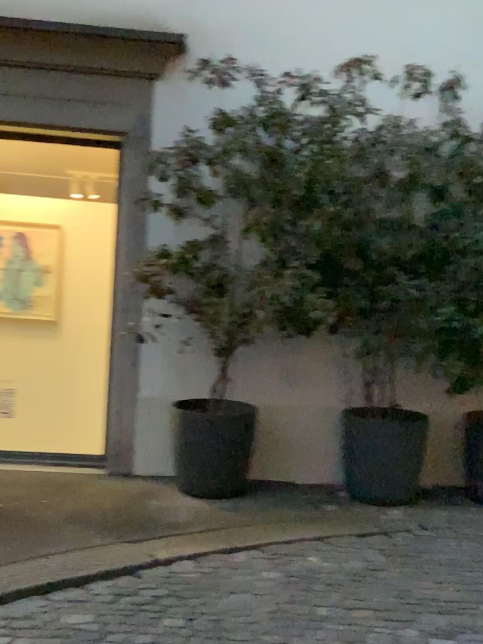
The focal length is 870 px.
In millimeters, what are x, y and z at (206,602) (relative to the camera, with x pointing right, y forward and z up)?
(-145, 3494, -1148)

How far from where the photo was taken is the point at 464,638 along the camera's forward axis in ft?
10.4

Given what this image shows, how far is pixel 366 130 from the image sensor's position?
15.4 ft

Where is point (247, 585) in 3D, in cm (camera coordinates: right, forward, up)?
(3, 370, -114)

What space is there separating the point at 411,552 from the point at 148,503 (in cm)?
151

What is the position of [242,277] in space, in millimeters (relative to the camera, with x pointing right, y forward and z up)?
(10, 4905, 245)

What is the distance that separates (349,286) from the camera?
481 centimetres

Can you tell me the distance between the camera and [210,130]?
4643mm

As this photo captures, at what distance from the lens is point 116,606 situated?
341cm

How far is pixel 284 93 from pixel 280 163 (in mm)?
365

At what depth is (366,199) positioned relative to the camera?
16.0 feet

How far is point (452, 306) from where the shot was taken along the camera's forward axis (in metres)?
4.91

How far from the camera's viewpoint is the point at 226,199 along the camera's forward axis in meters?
4.86

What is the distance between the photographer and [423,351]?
4.94 m
